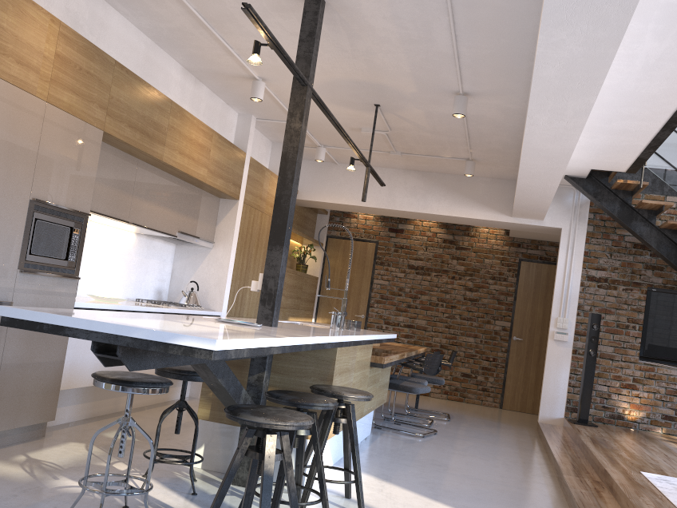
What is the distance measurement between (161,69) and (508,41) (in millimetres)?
2710

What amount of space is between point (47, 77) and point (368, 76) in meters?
2.39

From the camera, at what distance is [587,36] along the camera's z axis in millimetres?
3162

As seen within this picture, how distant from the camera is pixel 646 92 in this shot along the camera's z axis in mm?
4951

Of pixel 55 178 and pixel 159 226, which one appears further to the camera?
pixel 159 226

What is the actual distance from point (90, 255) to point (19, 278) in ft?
5.70

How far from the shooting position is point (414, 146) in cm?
747

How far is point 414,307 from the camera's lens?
33.6 feet

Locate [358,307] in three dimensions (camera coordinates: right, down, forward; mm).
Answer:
(301, 794, 10418)

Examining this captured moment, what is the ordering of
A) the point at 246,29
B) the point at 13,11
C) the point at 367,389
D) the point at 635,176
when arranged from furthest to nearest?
the point at 635,176 > the point at 367,389 > the point at 246,29 > the point at 13,11

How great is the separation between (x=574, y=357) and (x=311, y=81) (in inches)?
208

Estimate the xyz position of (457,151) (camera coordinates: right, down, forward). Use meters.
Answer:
(1.24, -1.07, 7.41)

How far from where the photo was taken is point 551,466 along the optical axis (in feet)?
19.4

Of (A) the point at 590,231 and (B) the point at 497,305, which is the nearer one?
(A) the point at 590,231

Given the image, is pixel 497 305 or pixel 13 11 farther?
pixel 497 305

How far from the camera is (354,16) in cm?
441

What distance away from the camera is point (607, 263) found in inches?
318

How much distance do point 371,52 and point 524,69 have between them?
3.49ft

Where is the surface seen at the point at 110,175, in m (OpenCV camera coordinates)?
(-1.65, -0.57, 5.15)

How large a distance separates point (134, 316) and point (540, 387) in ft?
25.7

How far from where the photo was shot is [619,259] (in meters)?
8.06

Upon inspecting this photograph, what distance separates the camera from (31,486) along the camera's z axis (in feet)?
11.3

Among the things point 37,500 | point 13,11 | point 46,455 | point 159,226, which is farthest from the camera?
point 159,226
